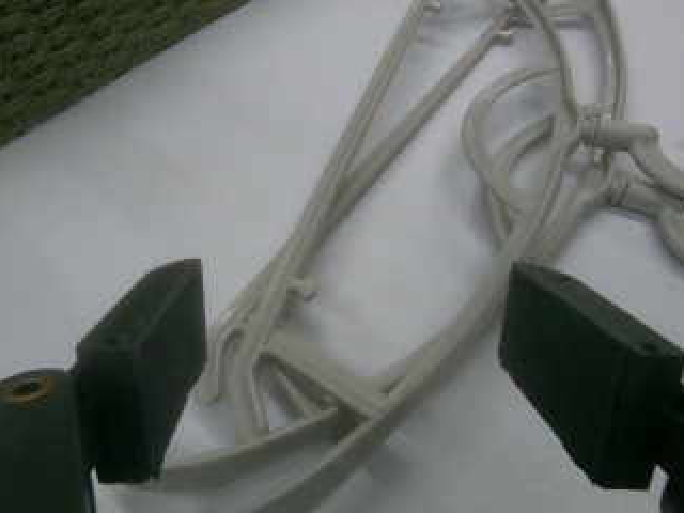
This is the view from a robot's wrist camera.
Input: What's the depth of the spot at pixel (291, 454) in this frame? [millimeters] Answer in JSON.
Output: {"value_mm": 156}
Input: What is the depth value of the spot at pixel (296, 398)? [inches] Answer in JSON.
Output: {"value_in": 6.5}
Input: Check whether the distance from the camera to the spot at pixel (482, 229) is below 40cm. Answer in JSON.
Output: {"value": true}
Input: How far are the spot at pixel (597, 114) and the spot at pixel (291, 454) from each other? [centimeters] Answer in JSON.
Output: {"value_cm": 21.9}
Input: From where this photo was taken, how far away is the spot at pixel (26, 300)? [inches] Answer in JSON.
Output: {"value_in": 8.3}
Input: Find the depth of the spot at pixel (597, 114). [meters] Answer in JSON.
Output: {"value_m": 0.243}
